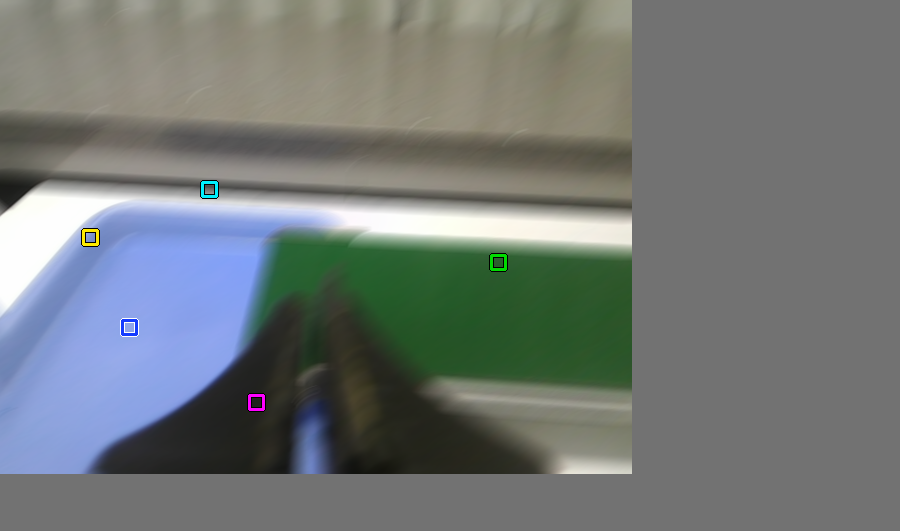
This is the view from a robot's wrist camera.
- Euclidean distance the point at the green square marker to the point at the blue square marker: 31.9 cm
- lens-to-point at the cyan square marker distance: 63.5 cm
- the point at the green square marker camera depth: 40.4 cm
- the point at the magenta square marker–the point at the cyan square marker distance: 58.4 cm
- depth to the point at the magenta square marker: 7.0 cm
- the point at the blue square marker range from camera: 42.4 cm
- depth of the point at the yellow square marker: 49.4 cm
